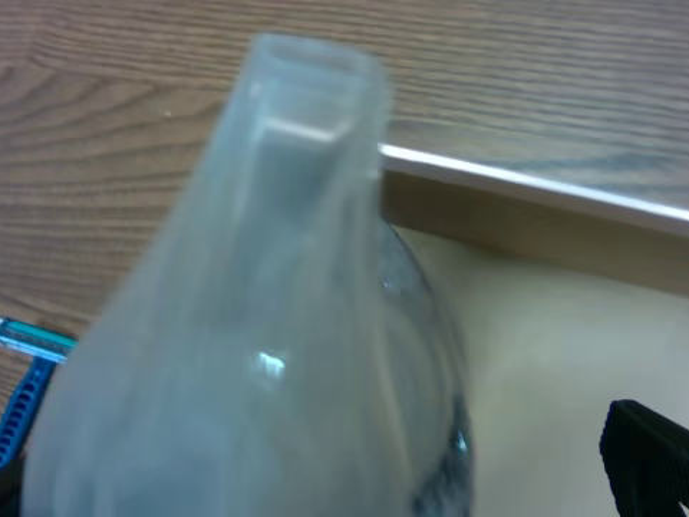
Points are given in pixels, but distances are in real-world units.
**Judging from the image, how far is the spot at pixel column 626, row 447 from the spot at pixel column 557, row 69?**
0.169m

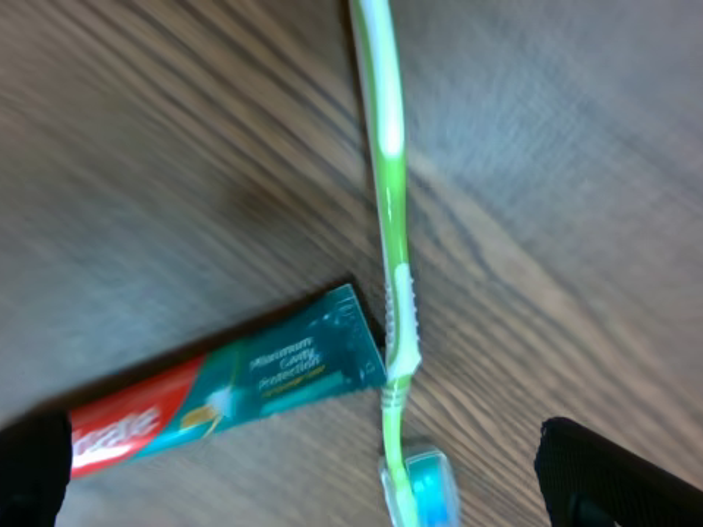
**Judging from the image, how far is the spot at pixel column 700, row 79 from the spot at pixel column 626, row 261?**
0.053m

